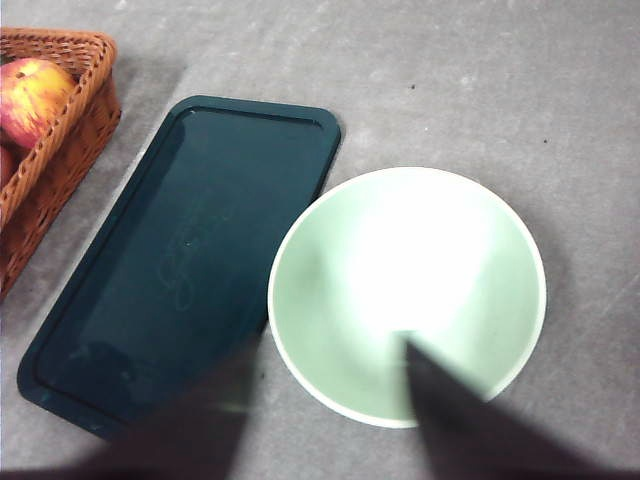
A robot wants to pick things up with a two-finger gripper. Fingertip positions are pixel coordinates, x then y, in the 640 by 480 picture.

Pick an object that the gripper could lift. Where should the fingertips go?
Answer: [[262, 277], [342, 298]]

